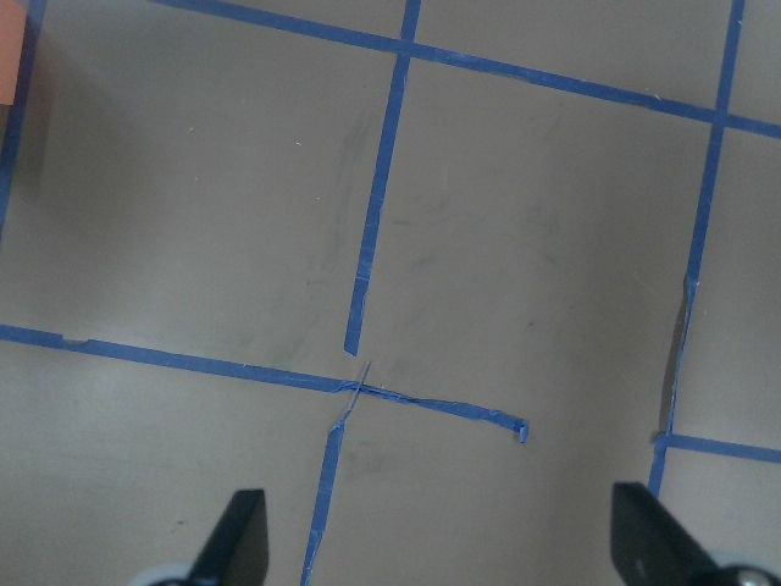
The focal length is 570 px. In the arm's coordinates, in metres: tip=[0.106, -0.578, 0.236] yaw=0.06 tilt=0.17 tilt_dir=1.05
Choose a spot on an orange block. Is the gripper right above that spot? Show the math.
Orange block: pixel (9, 25)
Spot straight below the gripper: (379, 387)
Gap right in the image ≈ -0.231 m
Gap up in the image ≈ 0.240 m
Image right, in the arm's axes = (cos(yaw), sin(yaw)) = (cos(0.06), sin(0.06)) = (0.998, 0.060)
Image up, in the arm's axes = (-sin(yaw), cos(yaw)) = (-0.060, 0.998)
Move = gap right × image right + gap up × image up = -0.231 × (0.998, 0.060) + 0.240 × (-0.060, 0.998) = (-0.245, 0.226) m
Target = tip + move = (0.106, -0.578) + (-0.245, 0.226) = (-0.139, -0.352) m
Distance to move = √((-0.245)² + 0.226²) = 0.333 m
Lined up (within 0.02 m)? 0.333 ≥ 0.02, so no
